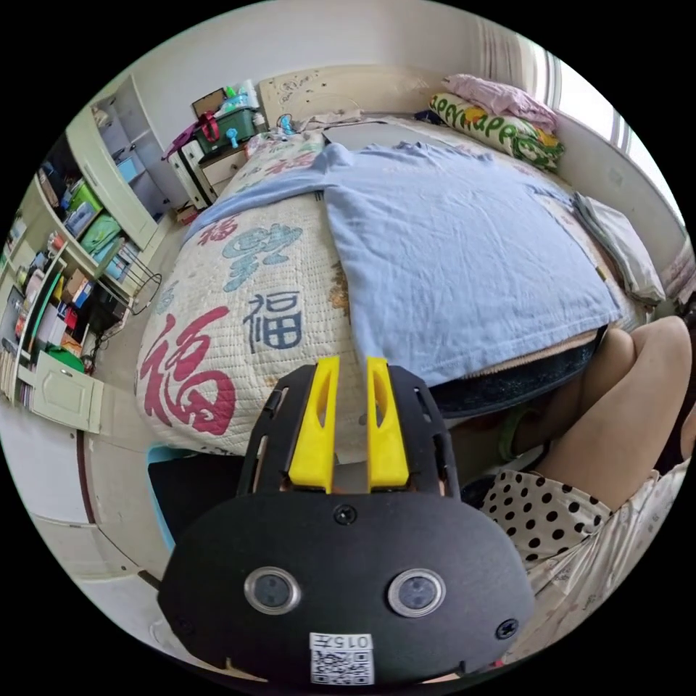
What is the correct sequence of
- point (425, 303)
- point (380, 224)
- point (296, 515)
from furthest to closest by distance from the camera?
point (380, 224)
point (425, 303)
point (296, 515)

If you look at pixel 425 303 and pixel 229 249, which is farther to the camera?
pixel 229 249

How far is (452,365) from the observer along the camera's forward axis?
20.9 centimetres

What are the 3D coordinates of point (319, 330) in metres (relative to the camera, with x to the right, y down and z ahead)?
(-0.040, -0.029, 0.244)

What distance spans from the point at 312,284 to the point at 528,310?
0.309m

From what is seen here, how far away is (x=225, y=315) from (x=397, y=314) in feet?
0.772

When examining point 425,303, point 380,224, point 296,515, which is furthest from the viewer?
point 380,224

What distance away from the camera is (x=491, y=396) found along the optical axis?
208 mm

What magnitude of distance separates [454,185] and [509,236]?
0.204 m

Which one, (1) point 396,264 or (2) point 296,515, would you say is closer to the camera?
(2) point 296,515

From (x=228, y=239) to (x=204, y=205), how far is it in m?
2.015

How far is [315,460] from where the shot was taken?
6.6 cm

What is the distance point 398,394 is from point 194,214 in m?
2.592

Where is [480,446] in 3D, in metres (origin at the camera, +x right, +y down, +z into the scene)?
(0.472, 0.336, 0.621)

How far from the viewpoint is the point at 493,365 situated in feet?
0.660

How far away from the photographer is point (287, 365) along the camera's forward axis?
0.774 ft

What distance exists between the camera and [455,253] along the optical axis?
0.255 m

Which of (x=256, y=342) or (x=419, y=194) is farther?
(x=419, y=194)

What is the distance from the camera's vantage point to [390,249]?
10.50 inches

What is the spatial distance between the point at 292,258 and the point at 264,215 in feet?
0.664

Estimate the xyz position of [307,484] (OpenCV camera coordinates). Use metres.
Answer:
(-0.015, 0.044, 0.060)

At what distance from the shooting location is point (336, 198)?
1.097 ft

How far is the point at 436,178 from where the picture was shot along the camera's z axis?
355 millimetres
